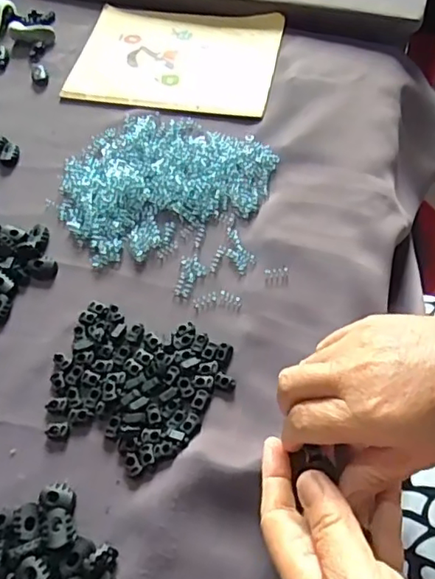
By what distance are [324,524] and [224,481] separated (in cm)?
8.1

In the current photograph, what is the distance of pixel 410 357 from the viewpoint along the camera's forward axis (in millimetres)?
315

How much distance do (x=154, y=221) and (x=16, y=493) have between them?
21.9 centimetres

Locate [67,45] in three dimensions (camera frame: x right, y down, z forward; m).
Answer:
(-0.166, -0.272, 0.602)

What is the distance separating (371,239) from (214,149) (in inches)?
6.38

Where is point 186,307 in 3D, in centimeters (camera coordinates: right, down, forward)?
(-2.4, 1.2, 44.4)

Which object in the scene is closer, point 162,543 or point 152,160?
point 162,543

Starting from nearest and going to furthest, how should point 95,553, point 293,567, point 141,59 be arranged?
point 293,567
point 95,553
point 141,59

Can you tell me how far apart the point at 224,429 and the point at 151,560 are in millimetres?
85

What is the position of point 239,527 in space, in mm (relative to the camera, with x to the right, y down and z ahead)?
(15, 141, 367)

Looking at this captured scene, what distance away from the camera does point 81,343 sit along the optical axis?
1.419 feet

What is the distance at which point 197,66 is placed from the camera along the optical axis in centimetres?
56.8

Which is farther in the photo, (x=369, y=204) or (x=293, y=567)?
(x=369, y=204)

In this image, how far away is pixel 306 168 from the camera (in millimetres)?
490

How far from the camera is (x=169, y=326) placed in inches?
17.15

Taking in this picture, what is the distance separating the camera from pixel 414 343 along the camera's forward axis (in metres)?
0.323

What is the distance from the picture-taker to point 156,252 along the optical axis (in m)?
0.468

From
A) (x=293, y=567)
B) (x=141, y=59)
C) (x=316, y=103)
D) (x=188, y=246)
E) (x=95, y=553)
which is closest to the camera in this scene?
(x=293, y=567)

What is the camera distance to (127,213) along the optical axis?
480 millimetres

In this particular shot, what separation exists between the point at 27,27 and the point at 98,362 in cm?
39.9

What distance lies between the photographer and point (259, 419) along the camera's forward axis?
39.2cm

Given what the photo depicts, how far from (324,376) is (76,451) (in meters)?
0.184

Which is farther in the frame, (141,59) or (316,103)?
(141,59)
